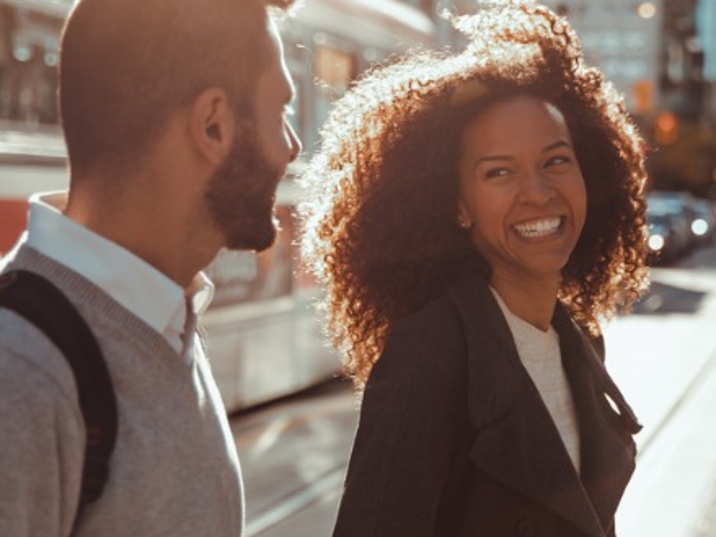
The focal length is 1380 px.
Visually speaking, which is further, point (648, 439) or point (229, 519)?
point (648, 439)

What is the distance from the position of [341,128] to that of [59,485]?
1.37 meters

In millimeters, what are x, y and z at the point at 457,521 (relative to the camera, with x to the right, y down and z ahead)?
(164, 416, 2283)

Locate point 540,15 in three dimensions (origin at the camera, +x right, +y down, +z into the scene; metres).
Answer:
(0.37, -0.52, 2.78)

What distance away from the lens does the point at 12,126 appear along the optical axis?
7.97 m

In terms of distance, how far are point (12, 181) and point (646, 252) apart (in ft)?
17.9

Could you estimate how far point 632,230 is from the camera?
3060 millimetres

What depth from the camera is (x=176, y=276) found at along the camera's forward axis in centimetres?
191

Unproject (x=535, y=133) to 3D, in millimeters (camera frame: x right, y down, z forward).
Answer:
(333, -254, 2567)

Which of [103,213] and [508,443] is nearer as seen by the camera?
[103,213]

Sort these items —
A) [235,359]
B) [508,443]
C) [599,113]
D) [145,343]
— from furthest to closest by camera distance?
[235,359] → [599,113] → [508,443] → [145,343]

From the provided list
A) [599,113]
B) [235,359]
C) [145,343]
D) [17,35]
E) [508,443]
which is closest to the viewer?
[145,343]

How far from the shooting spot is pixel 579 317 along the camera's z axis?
2999mm

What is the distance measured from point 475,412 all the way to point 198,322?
517mm

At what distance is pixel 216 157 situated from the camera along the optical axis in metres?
1.91

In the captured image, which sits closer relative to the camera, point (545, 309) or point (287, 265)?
point (545, 309)

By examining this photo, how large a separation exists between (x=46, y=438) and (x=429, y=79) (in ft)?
4.21

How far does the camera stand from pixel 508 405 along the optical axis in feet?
7.52

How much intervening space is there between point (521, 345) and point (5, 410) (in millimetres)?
1168

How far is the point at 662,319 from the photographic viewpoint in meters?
20.7

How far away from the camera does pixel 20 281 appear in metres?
1.67

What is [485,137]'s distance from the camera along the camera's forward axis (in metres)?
2.58

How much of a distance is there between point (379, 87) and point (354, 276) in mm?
377
